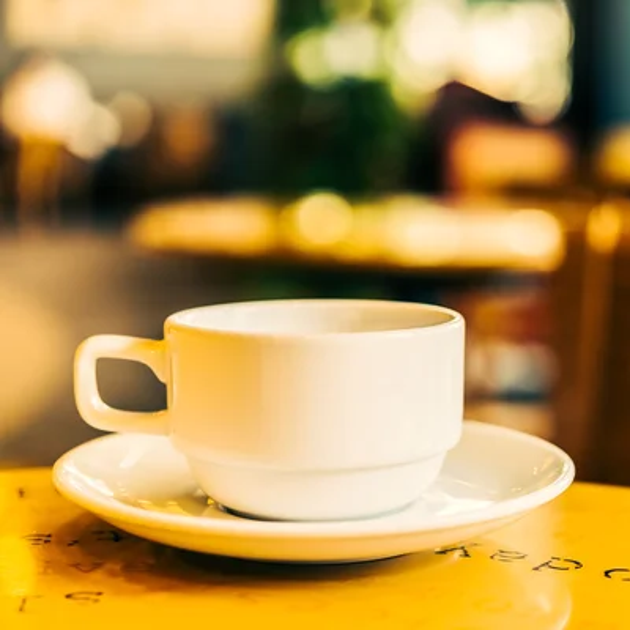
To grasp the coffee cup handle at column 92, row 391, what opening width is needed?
approximately 0.027 metres
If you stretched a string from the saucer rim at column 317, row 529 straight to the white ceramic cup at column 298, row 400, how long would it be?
approximately 0.038 metres
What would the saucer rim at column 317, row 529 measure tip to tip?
approximately 0.137 metres
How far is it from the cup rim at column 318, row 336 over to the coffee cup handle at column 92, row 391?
approximately 0.089 metres
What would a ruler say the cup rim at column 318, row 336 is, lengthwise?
approximately 0.087 metres
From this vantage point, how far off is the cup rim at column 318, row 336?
approximately 0.532 metres
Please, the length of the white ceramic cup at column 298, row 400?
approximately 0.107 metres
